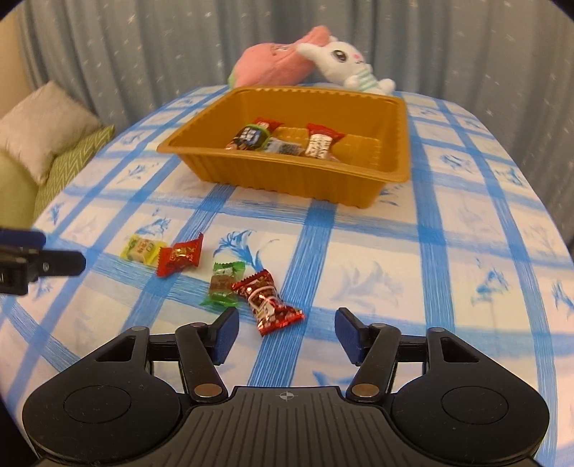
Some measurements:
| distance camera to point column 440, row 221 (inches) | 10 |
| point column 285, row 102 z-depth (inches) | 15 |
| closer one (point column 245, row 84, point column 106, row 58) | point column 245, row 84 |
| point column 106, row 58 to point column 246, row 24 dist (inches) | 25 |
